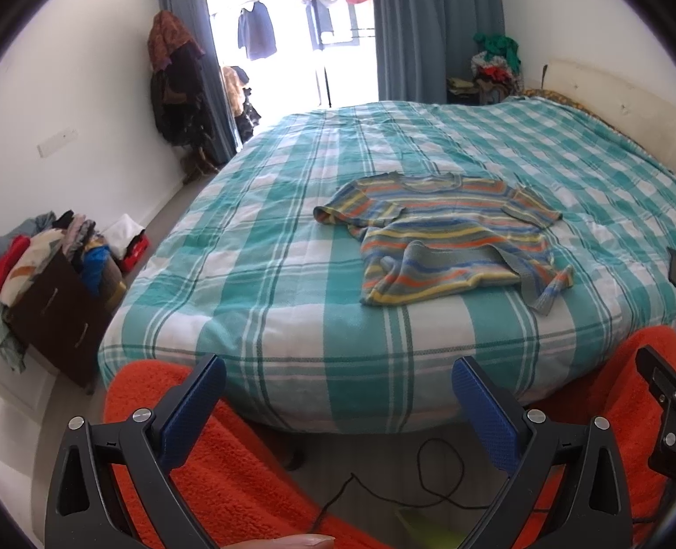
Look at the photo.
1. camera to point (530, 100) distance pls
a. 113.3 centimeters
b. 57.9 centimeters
a.
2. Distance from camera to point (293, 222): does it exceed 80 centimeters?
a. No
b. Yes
a.
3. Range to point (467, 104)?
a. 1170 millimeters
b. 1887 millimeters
b.
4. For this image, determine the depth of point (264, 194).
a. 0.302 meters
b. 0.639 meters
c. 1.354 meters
b.
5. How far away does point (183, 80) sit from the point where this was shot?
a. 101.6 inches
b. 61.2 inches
b.
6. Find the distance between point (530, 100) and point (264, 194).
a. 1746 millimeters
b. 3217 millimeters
a.
